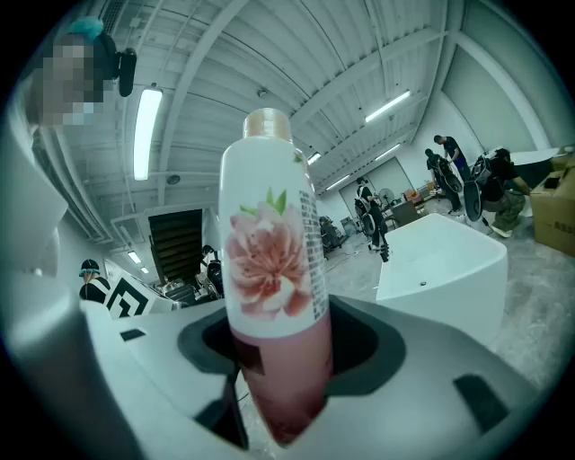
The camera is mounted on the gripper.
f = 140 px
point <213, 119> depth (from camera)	1.479 metres
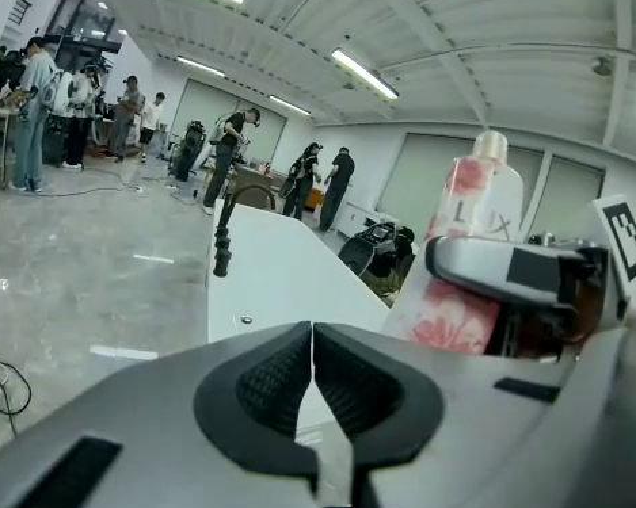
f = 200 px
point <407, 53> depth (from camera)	1.752 metres
